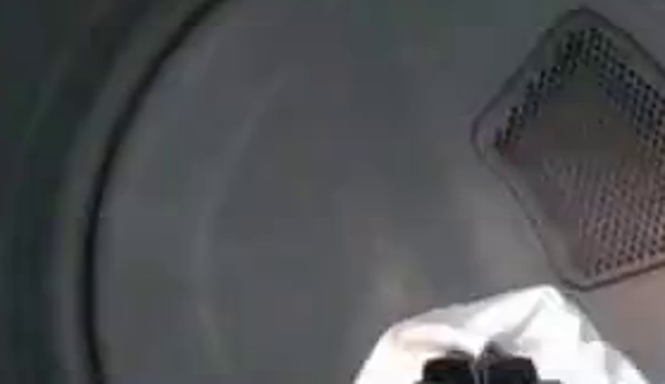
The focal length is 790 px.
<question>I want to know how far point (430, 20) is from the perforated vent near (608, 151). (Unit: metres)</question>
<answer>0.20</answer>
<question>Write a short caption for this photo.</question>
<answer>Gripper with white fabric inside a dryer drum</answer>
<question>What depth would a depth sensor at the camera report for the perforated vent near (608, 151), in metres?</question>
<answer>0.67</answer>
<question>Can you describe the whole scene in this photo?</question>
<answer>The camera looks into a grey, rounded drum that appears to be the inside of a dryer. A panel full of small holes is at the upper right, and a crumpled white item that looks like cloth is at the bottom by two black gripper tips. The image is somewhat blurry.</answer>
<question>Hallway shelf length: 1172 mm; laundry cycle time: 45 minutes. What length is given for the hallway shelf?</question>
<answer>The hallway shelf is given as 1172 mm long.</answer>
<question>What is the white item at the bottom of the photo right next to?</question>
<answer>It is right next to the black gripper tips at the bottom edge.</answer>
